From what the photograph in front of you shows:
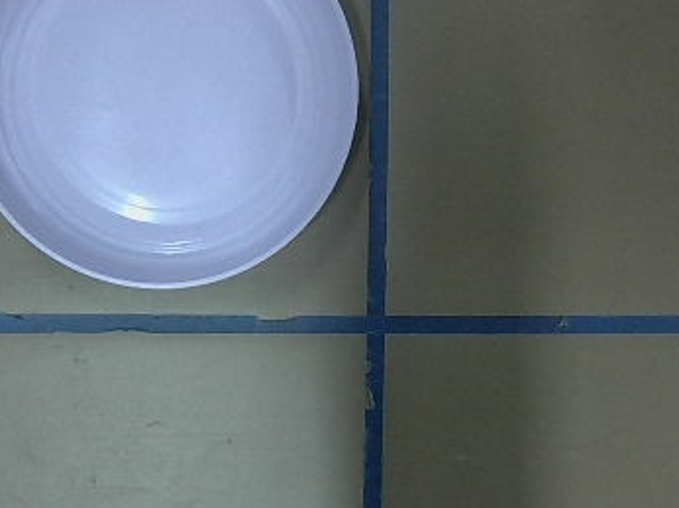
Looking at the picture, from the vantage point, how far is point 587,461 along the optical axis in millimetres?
505

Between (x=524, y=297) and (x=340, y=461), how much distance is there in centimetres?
13.7

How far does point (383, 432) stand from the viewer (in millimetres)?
501

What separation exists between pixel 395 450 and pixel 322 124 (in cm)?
18.3

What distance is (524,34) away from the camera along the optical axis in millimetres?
485

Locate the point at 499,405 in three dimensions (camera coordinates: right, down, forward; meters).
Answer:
(0.089, 0.084, 0.501)

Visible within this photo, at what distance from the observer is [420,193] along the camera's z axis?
0.490 metres

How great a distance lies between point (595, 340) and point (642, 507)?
0.327ft

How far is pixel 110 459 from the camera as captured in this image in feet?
1.633

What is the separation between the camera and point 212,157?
48.1 centimetres

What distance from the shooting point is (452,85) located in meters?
0.486

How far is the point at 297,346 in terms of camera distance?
19.50 inches

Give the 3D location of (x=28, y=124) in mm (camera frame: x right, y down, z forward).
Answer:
(-162, -67, 474)

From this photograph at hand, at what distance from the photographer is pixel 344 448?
0.501m

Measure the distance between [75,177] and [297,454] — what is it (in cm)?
19.1

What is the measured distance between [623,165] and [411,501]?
21.8cm

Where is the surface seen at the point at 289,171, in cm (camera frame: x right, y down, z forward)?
(-2.6, -4.3, 47.8)

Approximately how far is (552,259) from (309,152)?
0.145m
